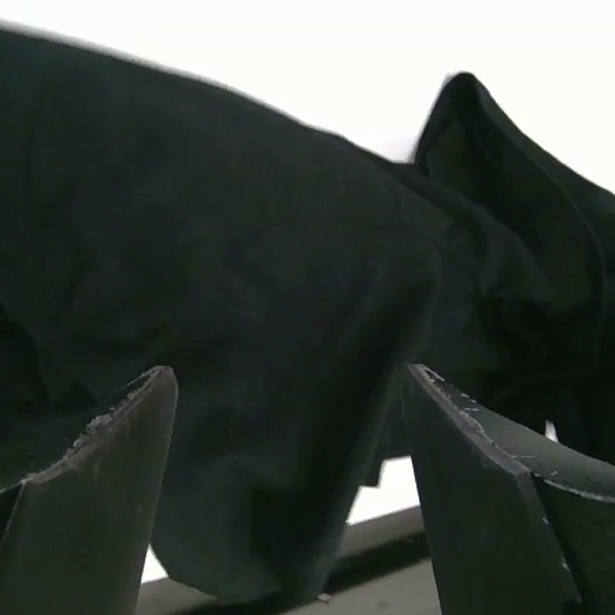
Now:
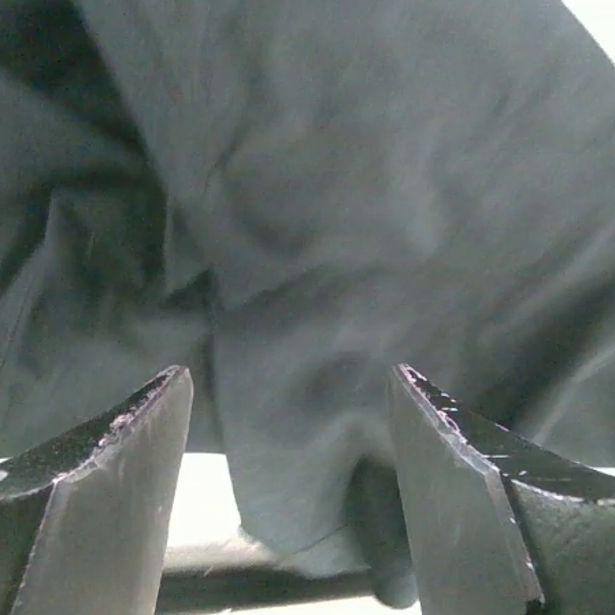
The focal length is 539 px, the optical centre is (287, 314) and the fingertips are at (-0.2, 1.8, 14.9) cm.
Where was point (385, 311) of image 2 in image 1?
[237, 372]
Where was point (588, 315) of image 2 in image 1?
[392, 332]
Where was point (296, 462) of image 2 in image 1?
[198, 507]
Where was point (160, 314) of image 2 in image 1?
[53, 418]
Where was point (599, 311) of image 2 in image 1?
[398, 329]
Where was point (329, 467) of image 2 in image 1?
[229, 506]
